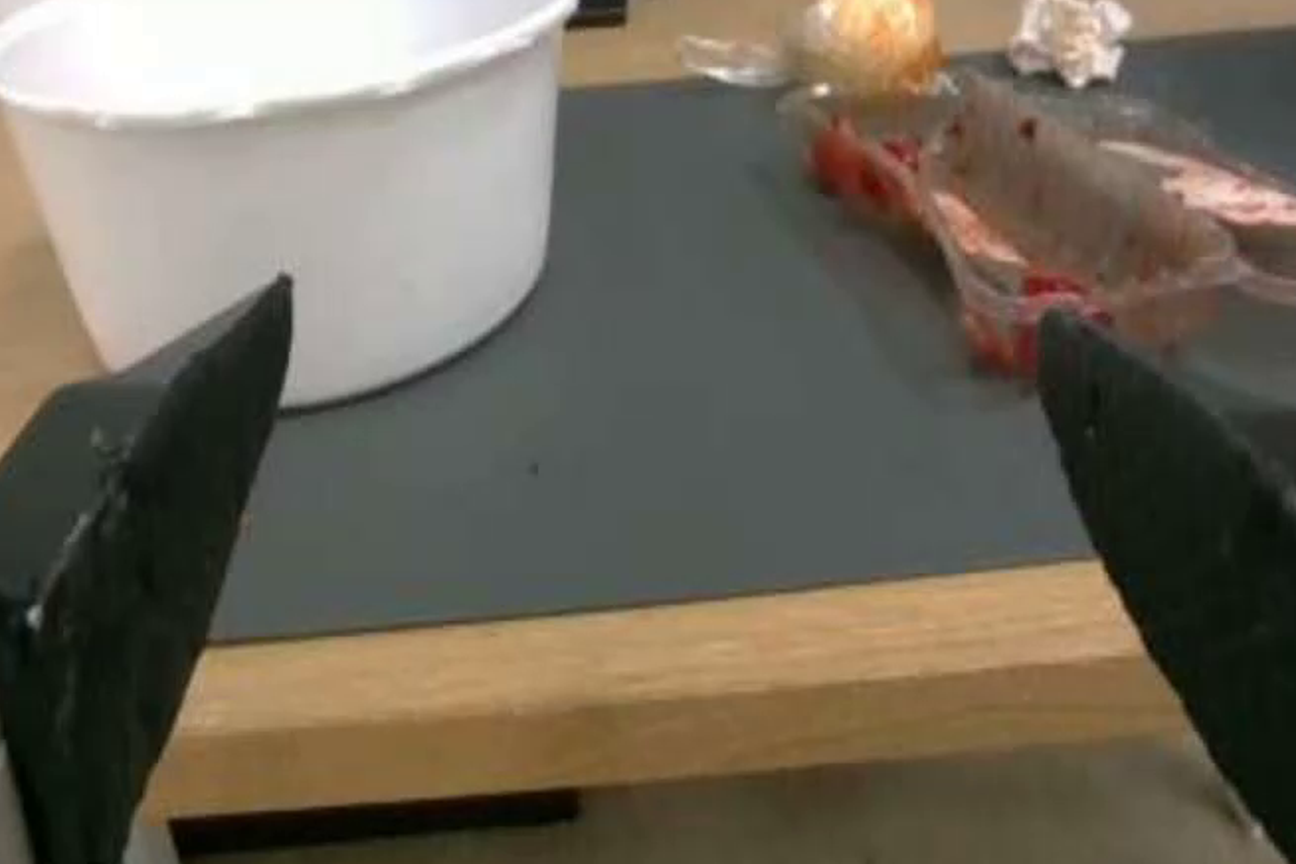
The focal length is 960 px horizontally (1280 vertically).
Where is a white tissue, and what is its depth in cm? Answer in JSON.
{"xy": [1071, 36], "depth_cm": 55.2}
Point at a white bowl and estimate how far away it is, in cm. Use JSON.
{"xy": [319, 111], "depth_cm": 28.4}
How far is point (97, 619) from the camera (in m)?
0.08
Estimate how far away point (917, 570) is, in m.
0.26
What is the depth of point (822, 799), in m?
1.19
